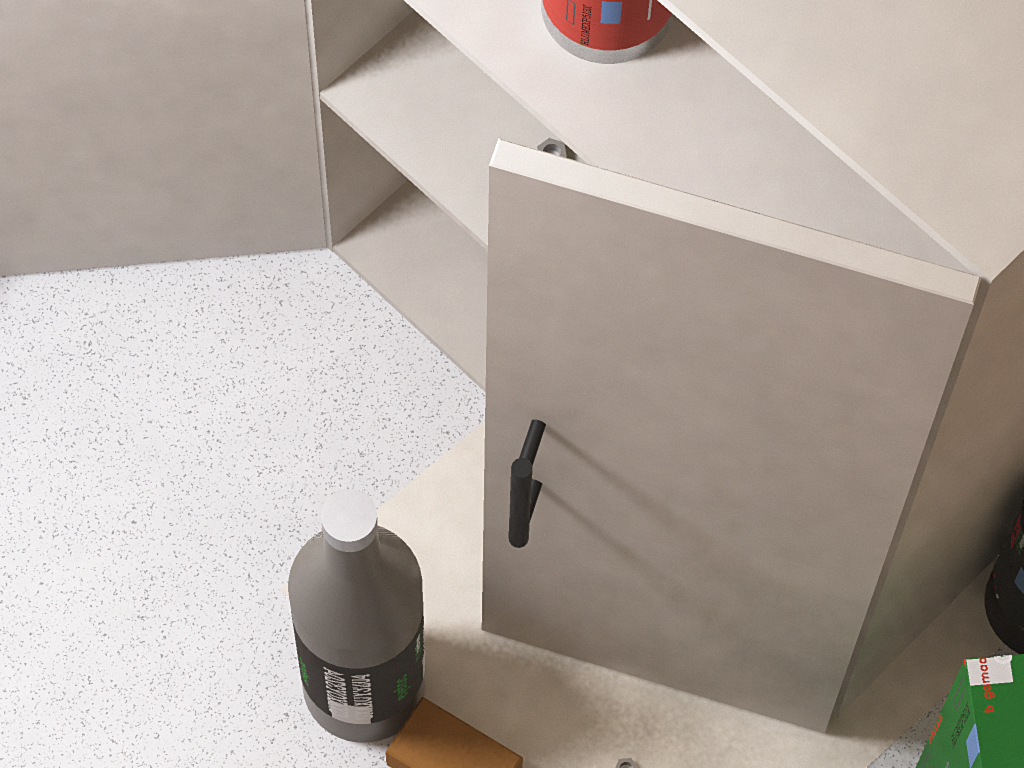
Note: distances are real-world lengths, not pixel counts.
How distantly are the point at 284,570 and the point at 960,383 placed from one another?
641 millimetres

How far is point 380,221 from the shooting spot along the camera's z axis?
7.185 feet

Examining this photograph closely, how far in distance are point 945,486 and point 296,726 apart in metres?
0.495

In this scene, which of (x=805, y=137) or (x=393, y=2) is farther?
(x=393, y=2)

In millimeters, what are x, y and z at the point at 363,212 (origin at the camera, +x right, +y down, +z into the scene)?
(-96, -111, 2181)

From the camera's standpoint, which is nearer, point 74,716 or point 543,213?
point 543,213

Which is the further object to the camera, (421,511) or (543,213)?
(421,511)

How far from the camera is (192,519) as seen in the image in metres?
2.119

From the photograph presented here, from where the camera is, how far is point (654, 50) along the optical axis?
68.97 inches

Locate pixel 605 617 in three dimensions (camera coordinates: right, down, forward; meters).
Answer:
(0.055, 0.138, 1.995)

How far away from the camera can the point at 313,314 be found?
2.174m

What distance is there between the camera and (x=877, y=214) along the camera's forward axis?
5.636ft

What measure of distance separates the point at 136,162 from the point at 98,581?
26.5cm

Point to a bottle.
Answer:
(358, 622)

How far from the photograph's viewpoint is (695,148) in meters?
1.731

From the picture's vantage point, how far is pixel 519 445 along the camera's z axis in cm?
178.3

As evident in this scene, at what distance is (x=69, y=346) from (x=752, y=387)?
2.214ft

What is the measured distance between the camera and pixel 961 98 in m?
1.500
